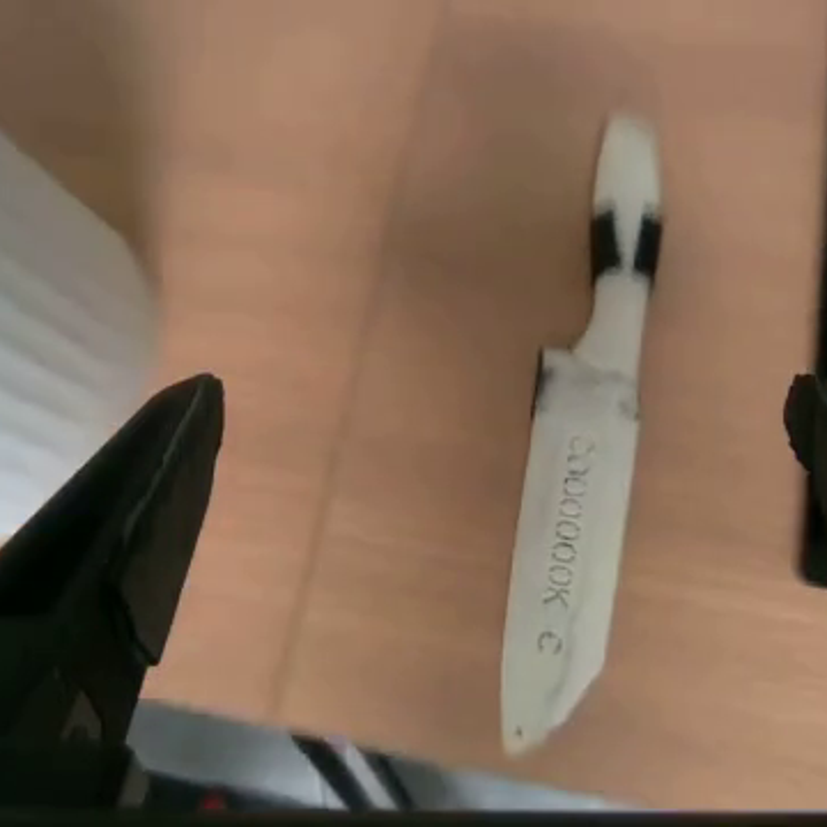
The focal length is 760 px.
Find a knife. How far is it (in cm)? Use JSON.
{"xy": [586, 412], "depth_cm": 32.1}
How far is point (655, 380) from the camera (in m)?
0.339
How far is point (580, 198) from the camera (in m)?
0.369
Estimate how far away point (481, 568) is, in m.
0.321
